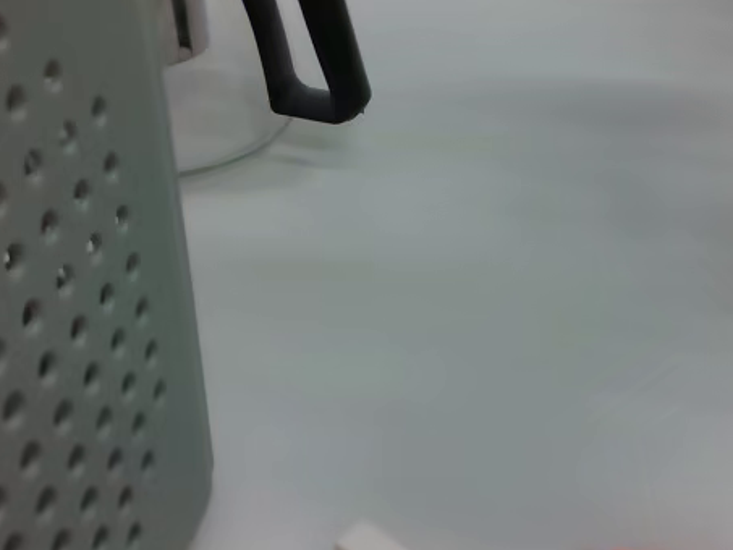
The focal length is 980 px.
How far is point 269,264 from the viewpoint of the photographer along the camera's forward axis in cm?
34.1

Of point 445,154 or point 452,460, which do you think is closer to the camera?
point 452,460

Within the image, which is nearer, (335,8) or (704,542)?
(704,542)

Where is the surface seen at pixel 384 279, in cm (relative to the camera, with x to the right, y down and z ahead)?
(0.6, 0.1, 33.0)

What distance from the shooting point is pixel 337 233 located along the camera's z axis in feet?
1.165

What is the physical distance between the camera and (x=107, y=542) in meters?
0.183

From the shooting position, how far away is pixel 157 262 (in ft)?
0.632

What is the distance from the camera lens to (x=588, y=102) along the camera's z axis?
1.431ft

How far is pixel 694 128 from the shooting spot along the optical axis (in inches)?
16.20

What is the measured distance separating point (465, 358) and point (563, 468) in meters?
0.051

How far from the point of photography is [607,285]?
322 millimetres

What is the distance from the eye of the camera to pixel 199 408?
223 mm

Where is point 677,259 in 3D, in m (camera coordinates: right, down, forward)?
(0.104, -0.005, 0.332)

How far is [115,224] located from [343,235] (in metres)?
0.183

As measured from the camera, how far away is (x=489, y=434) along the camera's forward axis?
26.6 cm

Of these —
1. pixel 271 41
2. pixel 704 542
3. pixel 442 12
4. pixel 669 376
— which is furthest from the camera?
pixel 442 12

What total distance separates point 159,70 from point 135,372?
0.188 feet

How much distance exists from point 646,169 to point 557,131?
45 mm

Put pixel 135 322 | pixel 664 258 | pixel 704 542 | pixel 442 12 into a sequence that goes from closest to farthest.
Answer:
pixel 135 322 → pixel 704 542 → pixel 664 258 → pixel 442 12

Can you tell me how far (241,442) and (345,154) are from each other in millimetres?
170

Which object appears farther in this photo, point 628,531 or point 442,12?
point 442,12

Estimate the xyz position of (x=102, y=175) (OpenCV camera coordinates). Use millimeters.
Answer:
(-45, -17, 169)

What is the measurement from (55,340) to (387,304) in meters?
0.169
